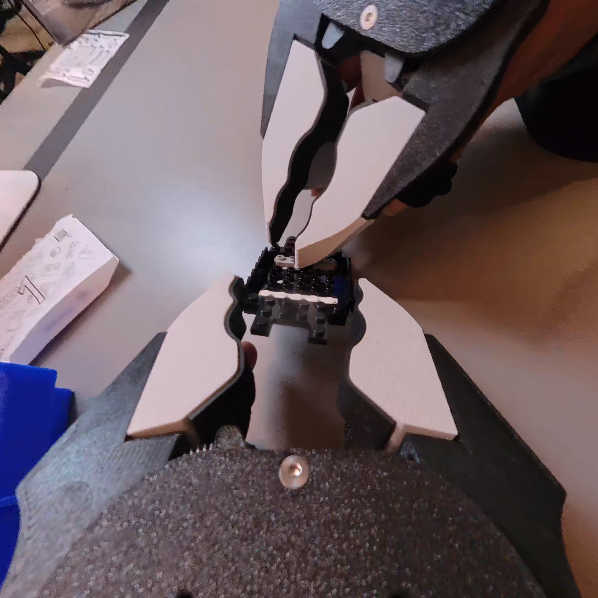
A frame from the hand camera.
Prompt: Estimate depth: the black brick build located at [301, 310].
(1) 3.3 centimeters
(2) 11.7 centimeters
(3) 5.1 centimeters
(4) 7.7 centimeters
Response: 2

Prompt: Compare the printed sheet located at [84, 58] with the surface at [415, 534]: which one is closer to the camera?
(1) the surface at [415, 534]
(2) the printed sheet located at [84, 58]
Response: 1

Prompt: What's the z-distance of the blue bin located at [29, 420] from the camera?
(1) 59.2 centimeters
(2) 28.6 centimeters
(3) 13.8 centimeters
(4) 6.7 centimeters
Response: 3

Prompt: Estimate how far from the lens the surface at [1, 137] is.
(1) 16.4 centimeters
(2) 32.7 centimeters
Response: 2

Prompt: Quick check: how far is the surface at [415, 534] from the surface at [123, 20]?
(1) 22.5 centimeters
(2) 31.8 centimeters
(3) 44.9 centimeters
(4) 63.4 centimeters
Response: 4

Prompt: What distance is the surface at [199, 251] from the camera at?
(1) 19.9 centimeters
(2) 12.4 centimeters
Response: 1

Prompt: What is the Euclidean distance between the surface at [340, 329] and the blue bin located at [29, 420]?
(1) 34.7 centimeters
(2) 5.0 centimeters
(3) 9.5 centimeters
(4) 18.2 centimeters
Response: 4

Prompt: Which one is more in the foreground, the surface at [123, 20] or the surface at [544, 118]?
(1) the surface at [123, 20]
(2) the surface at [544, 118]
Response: 2

